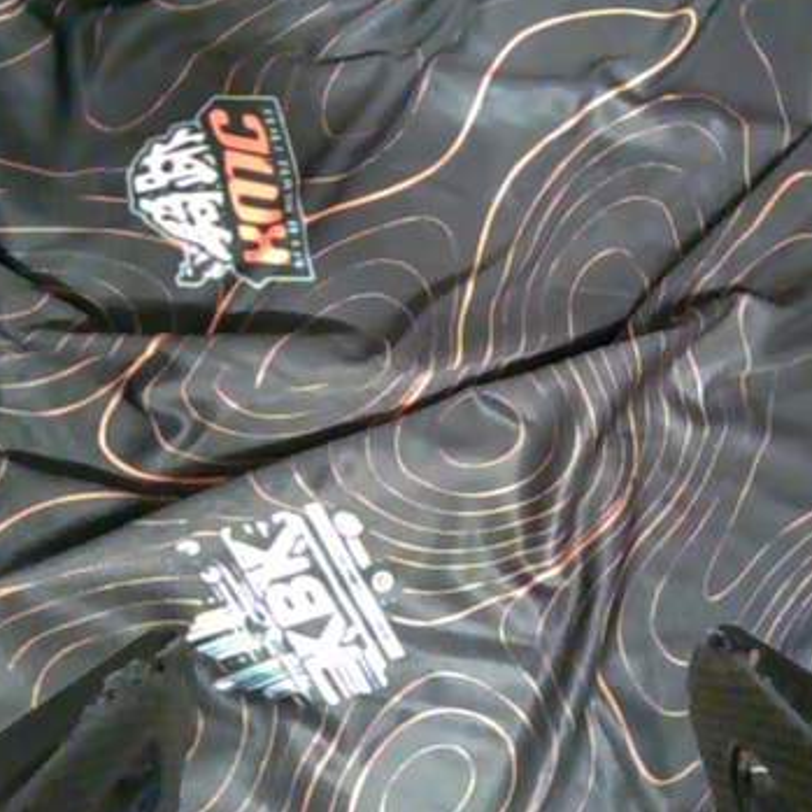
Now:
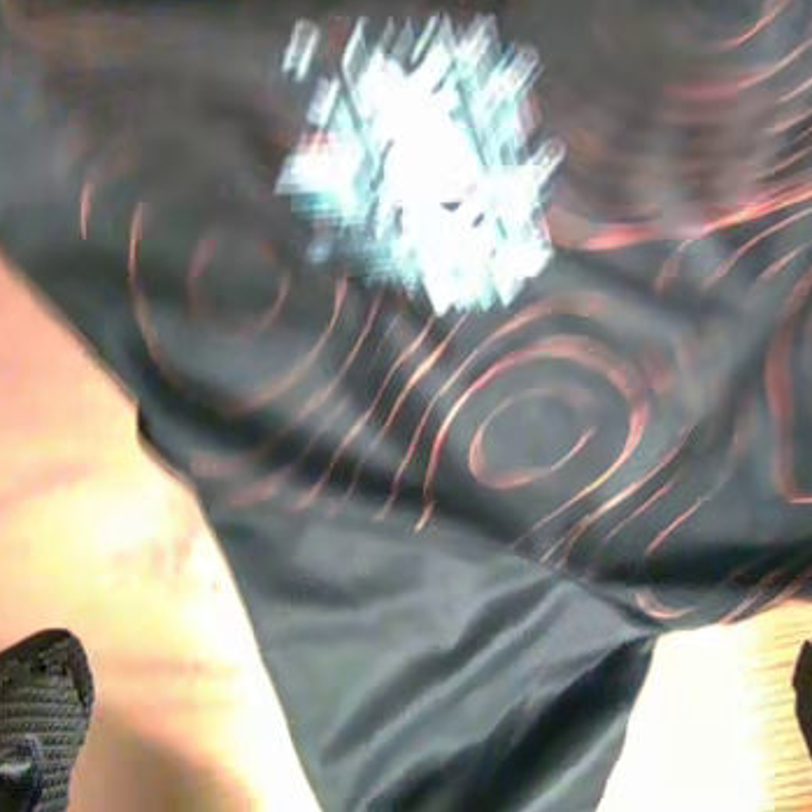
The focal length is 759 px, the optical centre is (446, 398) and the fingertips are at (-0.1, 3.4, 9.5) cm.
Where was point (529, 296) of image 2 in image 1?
[400, 678]
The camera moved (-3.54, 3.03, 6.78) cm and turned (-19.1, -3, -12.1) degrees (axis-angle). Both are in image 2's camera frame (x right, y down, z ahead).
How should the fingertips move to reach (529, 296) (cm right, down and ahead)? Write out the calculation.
Match in image 1: (400, 678)
Lens distortion: small
With the camera's turn undone = (400, 678) rotated by (19.1, 3, 12.1) degrees = (413, 404)
Disparity in x = 413 - 529 = -116 px
Pixels from centre = 413 - 446 = -33 px
Depth = (focal length · move right - pixels from centre · move ahead) / disparity = (759 · (-3.54) - (-33) · 6.78) / (-116) = (-2686.86 - (-223.74)) / (-116) = -2463.12 / (-116) = 21.2 cm
Right of the camera = (x - centre x) · depth / focal length = (529 - 446) · 21.2 / 759 = 2.3 cm
Down from the camera = (y - centre y) · depth / focal length = (296 - 398) · 21.2 / 759 = -2.8 cm
From the fingertips = (right, down, depth) - fingertips = (2.3, -2.8, 21.2) - (-0.1, 3.4, 9.5) = (2.4, -6.2, 11.7) cm
Between the fingers? no
